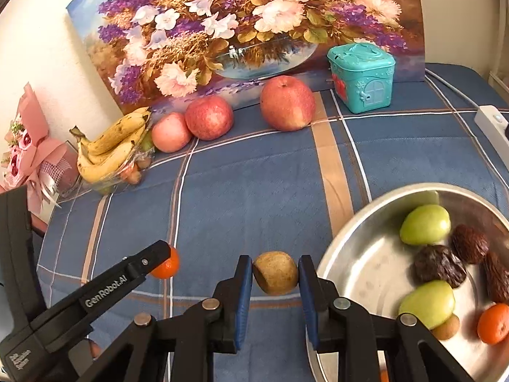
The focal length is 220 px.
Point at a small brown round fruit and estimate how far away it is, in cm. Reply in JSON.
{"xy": [274, 269], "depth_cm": 10.8}
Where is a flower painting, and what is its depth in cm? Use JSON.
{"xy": [169, 29], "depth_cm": 23.8}
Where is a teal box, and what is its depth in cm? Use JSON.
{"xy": [363, 70], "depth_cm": 21.5}
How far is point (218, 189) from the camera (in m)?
0.274
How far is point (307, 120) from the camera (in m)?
0.275
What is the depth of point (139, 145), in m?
0.319
